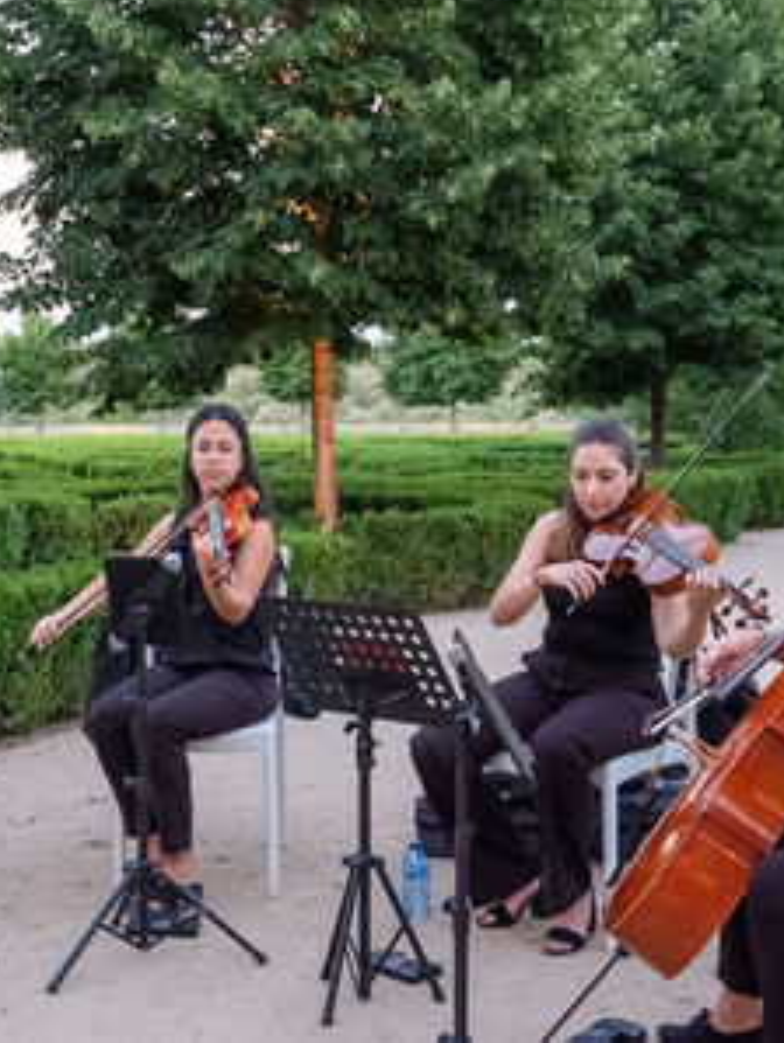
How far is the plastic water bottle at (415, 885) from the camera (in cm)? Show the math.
Edge pixels: (415, 841), (415, 921)
Actual size: about 25.2 cm
Size in the image = 921 - 841 = 80 px
Focal length: about 1470 px
Depth = focal length * actual size / size in the image = 1470 * 25.2 / 80 = 463.1 cm
